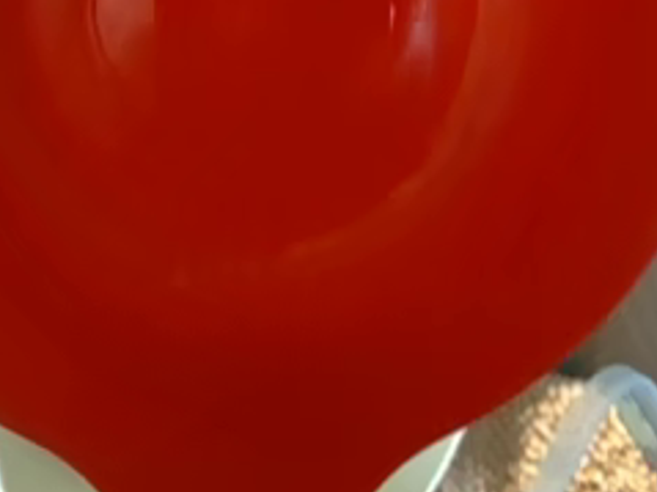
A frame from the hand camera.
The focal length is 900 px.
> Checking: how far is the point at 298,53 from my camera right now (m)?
It's 0.097 meters away.
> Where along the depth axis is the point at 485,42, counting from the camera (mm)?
The point at 485,42 sits about 95 millimeters away.
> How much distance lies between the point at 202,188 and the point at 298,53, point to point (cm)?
That's roughly 1.8 centimeters.
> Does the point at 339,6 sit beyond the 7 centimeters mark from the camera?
Yes.
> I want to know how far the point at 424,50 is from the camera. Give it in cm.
Looks like 9.6 centimeters.
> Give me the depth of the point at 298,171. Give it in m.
Depth: 0.096 meters.
